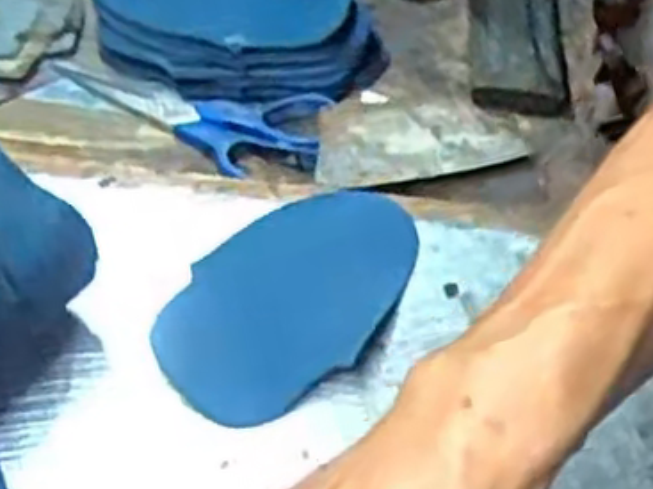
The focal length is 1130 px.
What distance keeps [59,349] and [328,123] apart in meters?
0.195

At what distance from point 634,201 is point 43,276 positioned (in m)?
0.232

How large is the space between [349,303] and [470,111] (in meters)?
0.168

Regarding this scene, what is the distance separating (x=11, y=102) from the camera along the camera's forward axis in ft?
2.027

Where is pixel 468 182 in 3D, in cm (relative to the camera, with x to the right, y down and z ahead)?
(7.4, -3.2, 58.7)

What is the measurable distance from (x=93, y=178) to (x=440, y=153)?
0.572 feet

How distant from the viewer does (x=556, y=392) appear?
12.31 inches

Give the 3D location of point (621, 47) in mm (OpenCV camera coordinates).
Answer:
(284, -190, 1075)

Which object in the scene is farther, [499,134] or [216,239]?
[499,134]

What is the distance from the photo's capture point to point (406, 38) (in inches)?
26.45

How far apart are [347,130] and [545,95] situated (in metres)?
0.117

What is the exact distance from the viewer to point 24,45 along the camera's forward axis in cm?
64.3

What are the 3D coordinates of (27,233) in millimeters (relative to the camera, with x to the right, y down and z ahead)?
(-114, -4, 446)

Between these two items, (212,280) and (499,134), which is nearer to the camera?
(212,280)

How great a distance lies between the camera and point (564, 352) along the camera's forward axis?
1.034 ft

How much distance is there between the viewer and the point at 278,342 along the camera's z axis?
1.606 ft

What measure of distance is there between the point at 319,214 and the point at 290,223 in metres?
0.014

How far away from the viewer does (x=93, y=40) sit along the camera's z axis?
0.670 m

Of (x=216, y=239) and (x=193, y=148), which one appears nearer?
(x=216, y=239)

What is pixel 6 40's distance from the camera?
2.112 ft

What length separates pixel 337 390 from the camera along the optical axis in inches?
18.76
